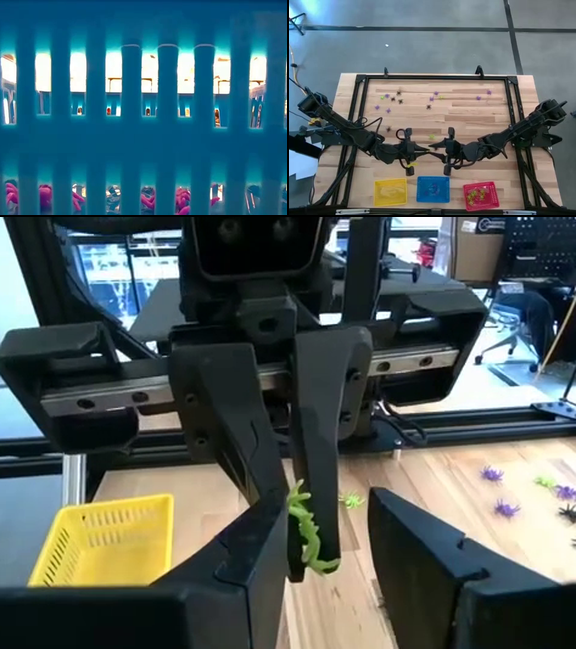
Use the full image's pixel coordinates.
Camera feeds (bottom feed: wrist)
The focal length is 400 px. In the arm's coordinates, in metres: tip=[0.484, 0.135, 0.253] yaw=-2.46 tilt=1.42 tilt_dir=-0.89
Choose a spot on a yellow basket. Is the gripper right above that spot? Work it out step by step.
Yellow basket: at (107, 540)
Where the gripper would land: (332, 534)
Offset right in the image ≈ -0.219 m
Offset up in the image ≈ 0.230 m
Image right, in the arm's axes = (cos(yaw), sin(yaw)) = (cos(-2.46), sin(-2.46)) = (-0.777, -0.630)
Image up, in the arm's axes = (-sin(yaw), cos(yaw)) = (0.630, -0.777)
Move = offset right · image right + offset up · image up = -0.219 · (-0.777, -0.630) + 0.230 · (0.630, -0.777) = (0.315, -0.041) m
New position = tip + move = (0.484, 0.135) + (0.315, -0.041) = (0.799, 0.094) m
Distance to move = √(0.315² + (-0.041)²) = 0.318 m
Lined up (within 0.02 m)? 0.318 ≥ 0.02, so no
